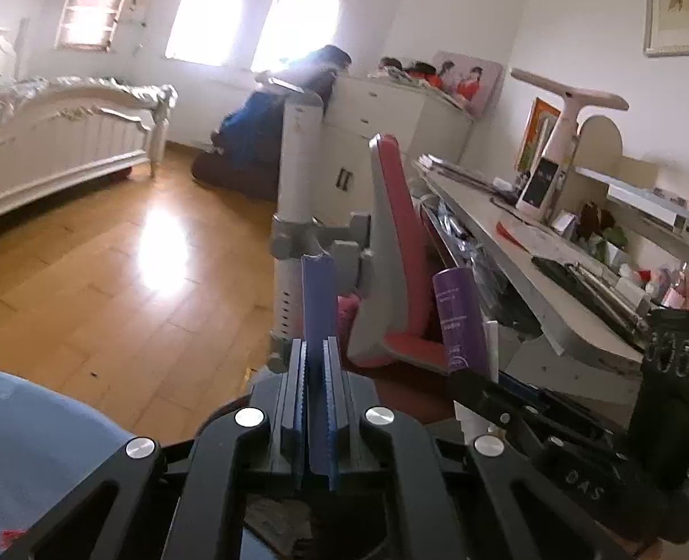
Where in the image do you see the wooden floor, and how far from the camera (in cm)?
(95, 294), 108.6 cm

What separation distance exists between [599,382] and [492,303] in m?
0.197

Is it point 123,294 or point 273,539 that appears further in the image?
point 123,294

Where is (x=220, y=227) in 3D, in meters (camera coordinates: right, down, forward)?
(-0.731, -0.312, 1.974)

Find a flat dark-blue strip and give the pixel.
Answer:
(320, 299)

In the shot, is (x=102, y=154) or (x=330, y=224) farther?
(x=330, y=224)

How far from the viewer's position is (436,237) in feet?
2.336

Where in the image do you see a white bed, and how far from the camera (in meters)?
(38, 157), 1.110 meters

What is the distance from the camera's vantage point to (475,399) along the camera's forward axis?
6.61 inches

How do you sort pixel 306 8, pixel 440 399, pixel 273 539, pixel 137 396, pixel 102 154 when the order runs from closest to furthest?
pixel 273 539, pixel 440 399, pixel 137 396, pixel 102 154, pixel 306 8

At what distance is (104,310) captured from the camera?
1.043 metres

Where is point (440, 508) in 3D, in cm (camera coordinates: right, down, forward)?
(1.8, 4.1, 5.2)

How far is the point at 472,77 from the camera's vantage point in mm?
2143

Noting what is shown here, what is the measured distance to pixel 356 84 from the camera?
85.78 inches

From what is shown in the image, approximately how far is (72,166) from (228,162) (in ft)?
4.081

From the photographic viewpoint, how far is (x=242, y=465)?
0.220ft

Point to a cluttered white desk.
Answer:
[522, 254]

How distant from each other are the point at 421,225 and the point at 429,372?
0.918 feet

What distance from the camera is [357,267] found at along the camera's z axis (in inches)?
23.60

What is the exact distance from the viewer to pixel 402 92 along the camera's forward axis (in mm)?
1939

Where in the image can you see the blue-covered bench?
[10,430]

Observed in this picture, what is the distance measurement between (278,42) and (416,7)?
134.2 centimetres
